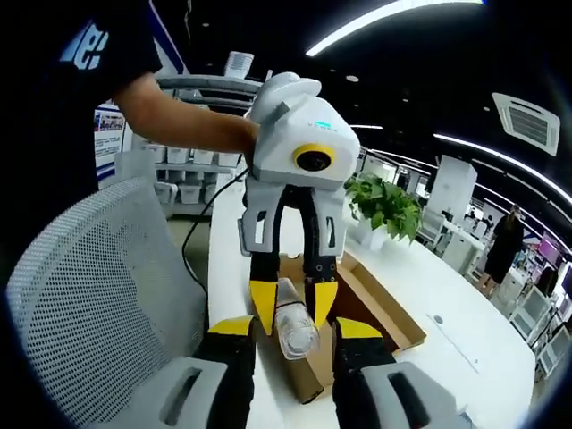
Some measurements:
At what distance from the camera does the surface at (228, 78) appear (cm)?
Approximately 150.4 cm.
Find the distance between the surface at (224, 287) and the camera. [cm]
Around 39.5 cm.
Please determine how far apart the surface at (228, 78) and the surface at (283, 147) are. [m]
2.271 m
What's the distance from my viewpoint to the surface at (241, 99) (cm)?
Depth: 270.8 cm.
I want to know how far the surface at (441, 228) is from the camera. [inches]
Approximately 96.9 in.
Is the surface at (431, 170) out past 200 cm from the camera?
Yes
